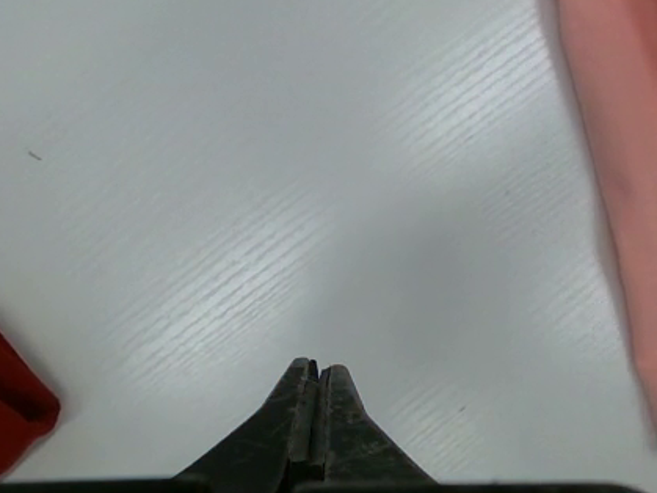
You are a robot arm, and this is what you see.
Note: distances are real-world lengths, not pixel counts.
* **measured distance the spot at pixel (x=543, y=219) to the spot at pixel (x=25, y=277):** 24.0 cm.
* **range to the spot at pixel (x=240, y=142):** 28.5 cm.
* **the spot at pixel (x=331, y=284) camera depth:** 28.3 cm.
